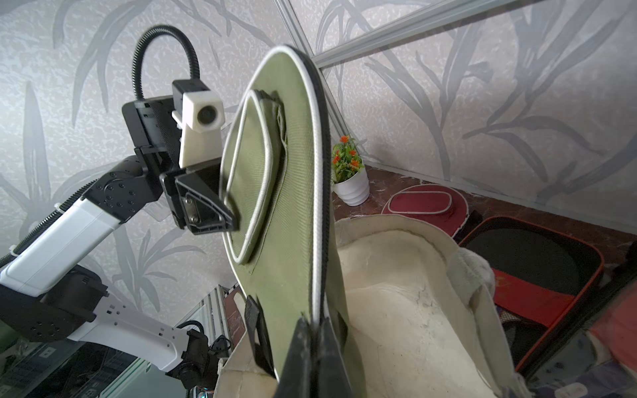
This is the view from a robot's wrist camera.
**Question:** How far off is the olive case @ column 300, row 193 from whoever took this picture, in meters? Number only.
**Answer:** 0.101

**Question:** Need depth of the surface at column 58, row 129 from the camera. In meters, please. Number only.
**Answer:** 0.544

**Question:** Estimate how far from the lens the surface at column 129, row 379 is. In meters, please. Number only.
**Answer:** 0.708

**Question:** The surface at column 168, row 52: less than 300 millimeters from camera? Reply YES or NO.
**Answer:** NO.

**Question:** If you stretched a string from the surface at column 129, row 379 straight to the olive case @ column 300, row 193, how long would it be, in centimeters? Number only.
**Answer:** 99.1

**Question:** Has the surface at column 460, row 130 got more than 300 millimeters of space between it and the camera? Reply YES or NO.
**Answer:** YES.

